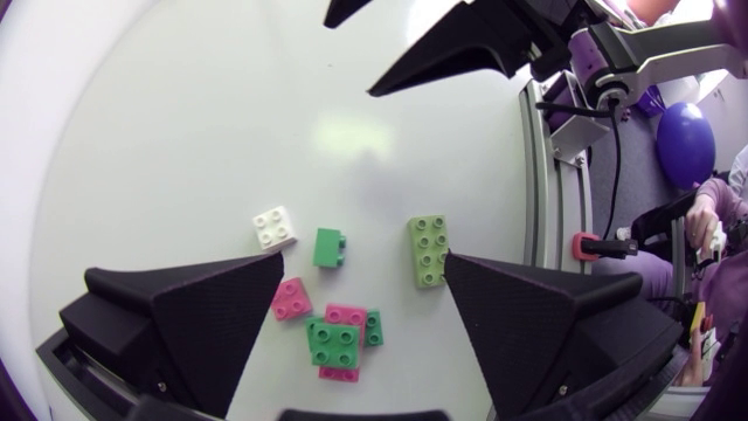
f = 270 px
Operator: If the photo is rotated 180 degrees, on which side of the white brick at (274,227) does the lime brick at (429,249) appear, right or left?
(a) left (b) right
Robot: a
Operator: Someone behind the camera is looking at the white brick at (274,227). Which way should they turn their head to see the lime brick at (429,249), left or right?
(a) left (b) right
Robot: b
